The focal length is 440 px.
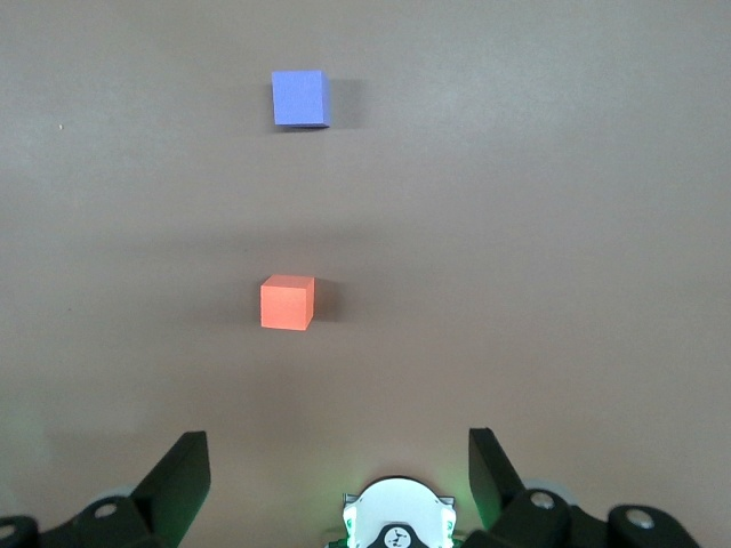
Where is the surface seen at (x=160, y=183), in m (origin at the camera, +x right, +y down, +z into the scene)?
(-0.297, -0.133, 0.628)

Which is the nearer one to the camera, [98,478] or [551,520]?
[551,520]

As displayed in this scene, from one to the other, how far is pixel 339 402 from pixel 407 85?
18.88 inches

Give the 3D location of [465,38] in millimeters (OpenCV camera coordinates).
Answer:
(122, -299, 552)

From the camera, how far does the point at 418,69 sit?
1.857 feet

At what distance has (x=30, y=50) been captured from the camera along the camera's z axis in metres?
0.590

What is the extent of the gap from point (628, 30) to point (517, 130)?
0.171m

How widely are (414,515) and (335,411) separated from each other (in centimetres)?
19.8

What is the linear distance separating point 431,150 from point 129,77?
16.50 inches

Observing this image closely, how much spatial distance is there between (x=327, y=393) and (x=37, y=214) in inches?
20.23

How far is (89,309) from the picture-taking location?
2.266ft

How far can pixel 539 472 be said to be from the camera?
0.718 metres

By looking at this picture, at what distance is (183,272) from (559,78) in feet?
1.923

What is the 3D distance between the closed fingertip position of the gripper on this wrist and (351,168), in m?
0.488

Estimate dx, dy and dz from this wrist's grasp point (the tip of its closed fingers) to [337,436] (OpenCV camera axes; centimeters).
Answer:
(-4.0, 20.4, 56.0)

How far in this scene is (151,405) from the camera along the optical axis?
0.731m

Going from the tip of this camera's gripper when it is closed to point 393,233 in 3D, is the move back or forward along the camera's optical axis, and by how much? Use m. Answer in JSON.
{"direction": "forward", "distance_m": 0.463}

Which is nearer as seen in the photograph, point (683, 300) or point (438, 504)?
point (683, 300)

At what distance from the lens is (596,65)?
551 mm

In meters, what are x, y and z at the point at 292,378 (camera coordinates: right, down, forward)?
(-0.119, 0.163, 0.700)

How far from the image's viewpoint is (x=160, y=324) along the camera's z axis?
27.17 inches

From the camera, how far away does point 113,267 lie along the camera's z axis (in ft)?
2.194

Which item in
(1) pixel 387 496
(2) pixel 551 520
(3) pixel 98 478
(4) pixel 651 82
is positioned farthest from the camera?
(3) pixel 98 478

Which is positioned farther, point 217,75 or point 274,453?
point 274,453

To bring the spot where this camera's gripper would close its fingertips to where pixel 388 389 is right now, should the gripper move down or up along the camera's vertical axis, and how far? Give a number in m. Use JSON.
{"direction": "down", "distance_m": 0.119}

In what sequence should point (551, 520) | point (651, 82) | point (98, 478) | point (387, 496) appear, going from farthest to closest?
point (98, 478), point (387, 496), point (651, 82), point (551, 520)

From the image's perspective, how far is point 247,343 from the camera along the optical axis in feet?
2.258
